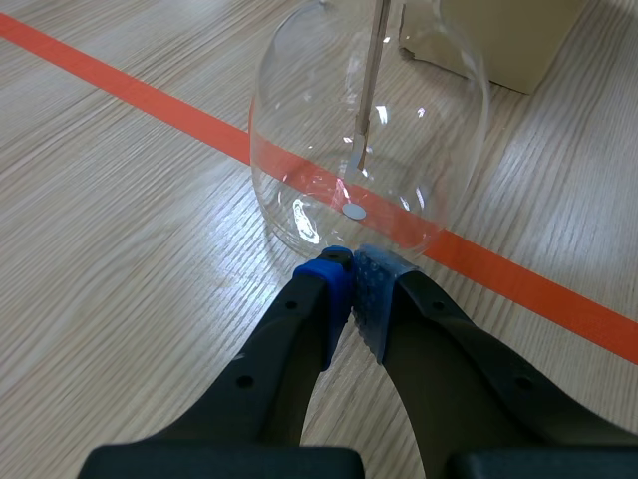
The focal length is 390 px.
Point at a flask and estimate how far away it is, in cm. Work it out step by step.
Location: (439, 150)
Endpoints: (248, 127), (486, 127)
Size in pixels = 486 - 248 = 238 px
Real size ≈ 14.3 cm
Distance = focal length · real size / size in pixels = 390 · 14.3 / 238 = 23.4 cm
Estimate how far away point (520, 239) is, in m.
0.195
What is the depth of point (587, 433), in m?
0.066
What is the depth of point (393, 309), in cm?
12.2
